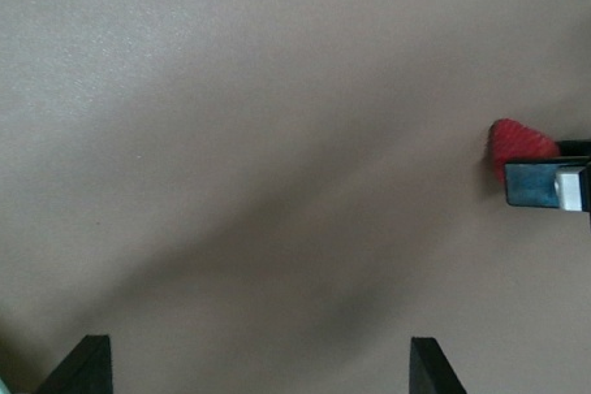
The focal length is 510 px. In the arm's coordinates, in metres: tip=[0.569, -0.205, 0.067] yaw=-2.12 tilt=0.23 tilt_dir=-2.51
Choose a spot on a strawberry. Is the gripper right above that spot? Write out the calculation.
Strawberry: at (514, 141)
Going straight down, the gripper lands at: (239, 265)
Gap right in the image ~ 0.136 m
Gap up in the image ~ 0.052 m
Image right, in the arm's axes = (cos(yaw), sin(yaw)) = (cos(-2.12), sin(-2.12)) = (-0.522, -0.853)
Image up, in the arm's axes = (-sin(yaw), cos(yaw)) = (0.853, -0.522)
Move = gap right * image right + gap up * image up = 0.136 * (-0.522, -0.853) + 0.052 * (0.853, -0.522) = (-0.027, -0.143) m
Goal = tip + move = (0.569, -0.205) + (-0.027, -0.143) = (0.542, -0.348) m
Length of the move = sqrt((-0.027)**2 + (-0.143)**2) = 0.146 m
Lined up (within 0.02 m)? 0.146 >= 0.02, so no
